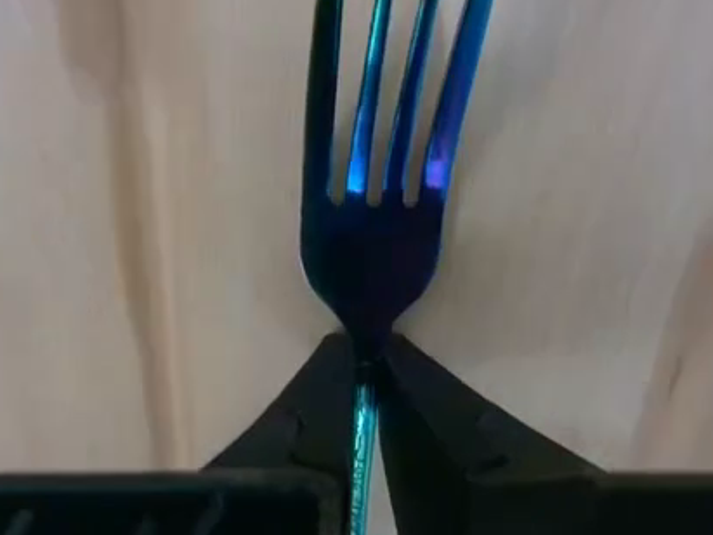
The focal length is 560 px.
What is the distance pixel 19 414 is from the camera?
0.112 meters

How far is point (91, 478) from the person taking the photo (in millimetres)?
34

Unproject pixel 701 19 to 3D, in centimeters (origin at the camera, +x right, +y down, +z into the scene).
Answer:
(5.3, -3.9, 9.0)

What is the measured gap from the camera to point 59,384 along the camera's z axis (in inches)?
4.30

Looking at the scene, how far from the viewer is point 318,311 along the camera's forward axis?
0.348ft

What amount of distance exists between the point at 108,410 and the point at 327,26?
0.281ft

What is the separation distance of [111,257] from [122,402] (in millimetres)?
32

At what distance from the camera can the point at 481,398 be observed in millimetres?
78

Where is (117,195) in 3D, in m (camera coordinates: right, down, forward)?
(-0.042, -0.013, 0.095)

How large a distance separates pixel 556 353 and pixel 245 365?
6.1 centimetres

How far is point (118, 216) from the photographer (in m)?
0.096

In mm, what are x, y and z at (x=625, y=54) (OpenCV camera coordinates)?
(42, -34, 92)

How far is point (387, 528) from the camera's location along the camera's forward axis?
13.0 centimetres

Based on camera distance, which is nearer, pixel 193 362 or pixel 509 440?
pixel 509 440

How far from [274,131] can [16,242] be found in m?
0.052

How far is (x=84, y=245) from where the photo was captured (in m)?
0.098

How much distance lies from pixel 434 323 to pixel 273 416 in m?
0.047

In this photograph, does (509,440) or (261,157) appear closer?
(509,440)

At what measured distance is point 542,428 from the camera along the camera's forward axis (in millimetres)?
120

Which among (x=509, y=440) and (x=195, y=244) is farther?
(x=195, y=244)
